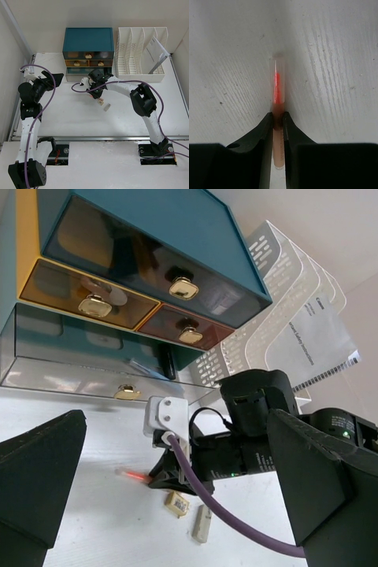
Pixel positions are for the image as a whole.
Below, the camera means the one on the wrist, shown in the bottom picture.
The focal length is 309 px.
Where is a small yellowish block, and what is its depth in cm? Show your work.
Location: (176, 503)
Edge pixels: (167, 495), (186, 512)
Apparent size = √((186 − 167)² + (512 − 495)²) = 25 px
Real size ≈ 3.9 cm
Depth = focal length × real size ÷ apparent size = 309 × 3.9 ÷ 25 = 48.2 cm
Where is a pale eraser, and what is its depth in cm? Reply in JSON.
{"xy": [201, 523], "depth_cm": 47.5}
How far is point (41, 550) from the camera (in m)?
0.107
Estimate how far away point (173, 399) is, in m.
0.346
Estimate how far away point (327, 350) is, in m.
0.690
